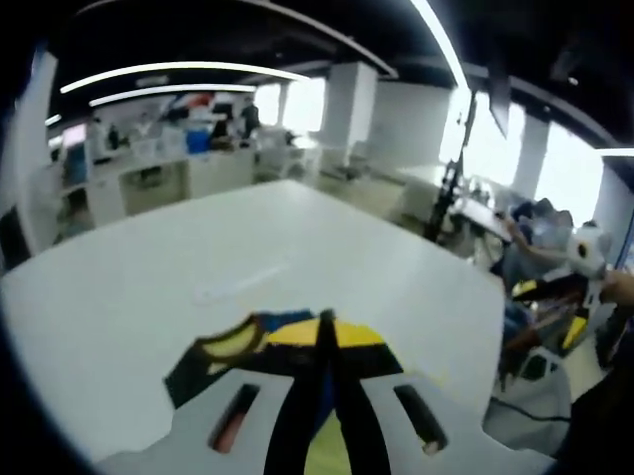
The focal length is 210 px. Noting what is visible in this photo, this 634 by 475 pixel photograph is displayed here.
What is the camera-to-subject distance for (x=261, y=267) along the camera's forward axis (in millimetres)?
517

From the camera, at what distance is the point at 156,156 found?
5.129ft

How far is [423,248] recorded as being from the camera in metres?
0.69

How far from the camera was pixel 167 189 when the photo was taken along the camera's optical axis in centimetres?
306.4

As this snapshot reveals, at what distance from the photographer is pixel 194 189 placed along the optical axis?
193.6cm

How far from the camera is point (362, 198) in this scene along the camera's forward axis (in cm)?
331.2

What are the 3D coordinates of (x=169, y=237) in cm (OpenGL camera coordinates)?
(-46.9, -0.3, -55.9)

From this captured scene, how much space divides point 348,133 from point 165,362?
4.38 meters

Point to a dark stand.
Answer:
[446, 188]

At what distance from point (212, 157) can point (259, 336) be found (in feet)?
6.96

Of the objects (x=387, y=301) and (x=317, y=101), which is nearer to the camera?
(x=387, y=301)

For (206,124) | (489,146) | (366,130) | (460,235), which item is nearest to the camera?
(460,235)

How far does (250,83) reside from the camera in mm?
4722

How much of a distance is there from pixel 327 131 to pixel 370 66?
1.80 m

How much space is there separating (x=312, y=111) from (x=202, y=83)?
319.7 cm

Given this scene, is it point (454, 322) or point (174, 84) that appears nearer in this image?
point (454, 322)

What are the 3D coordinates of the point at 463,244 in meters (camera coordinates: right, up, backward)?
(1.644, -0.089, -1.984)

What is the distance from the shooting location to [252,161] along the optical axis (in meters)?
2.32
